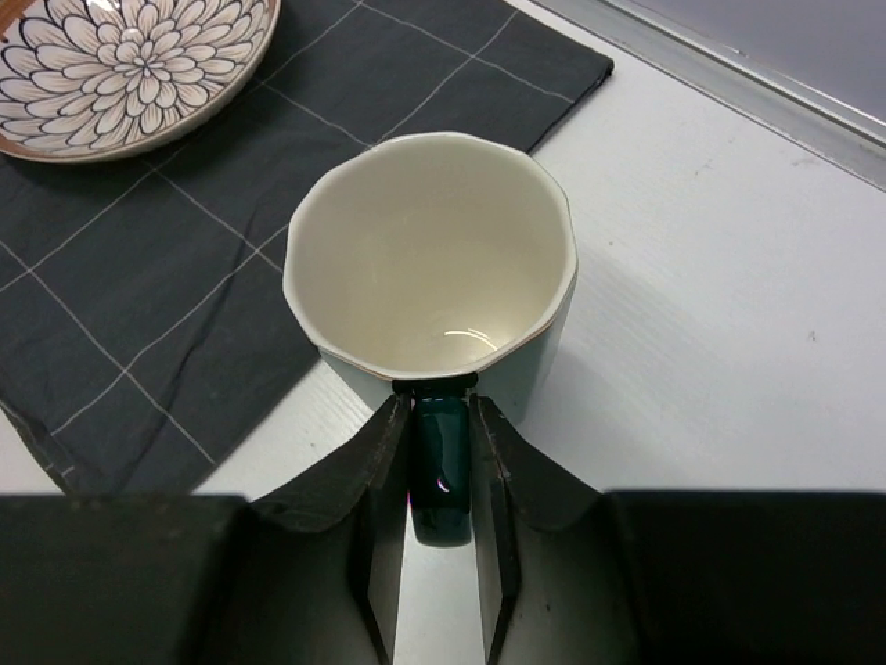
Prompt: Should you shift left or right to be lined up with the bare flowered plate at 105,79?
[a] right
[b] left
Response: b

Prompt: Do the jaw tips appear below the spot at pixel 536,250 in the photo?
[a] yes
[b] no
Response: a

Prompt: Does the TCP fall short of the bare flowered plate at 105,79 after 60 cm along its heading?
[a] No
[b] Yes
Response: a

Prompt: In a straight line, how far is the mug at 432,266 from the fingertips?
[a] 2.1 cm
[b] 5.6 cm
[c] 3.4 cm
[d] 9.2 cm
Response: b

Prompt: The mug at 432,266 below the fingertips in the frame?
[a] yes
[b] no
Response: b

